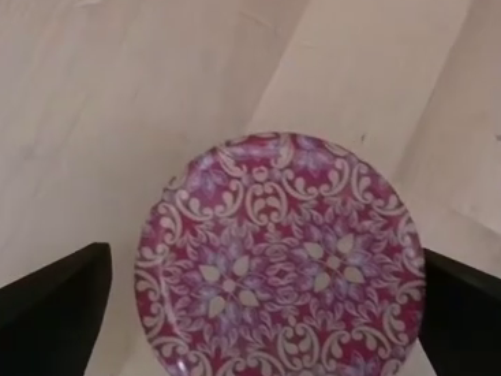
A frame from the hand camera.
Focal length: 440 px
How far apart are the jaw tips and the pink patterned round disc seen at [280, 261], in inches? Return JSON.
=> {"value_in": 1.0}
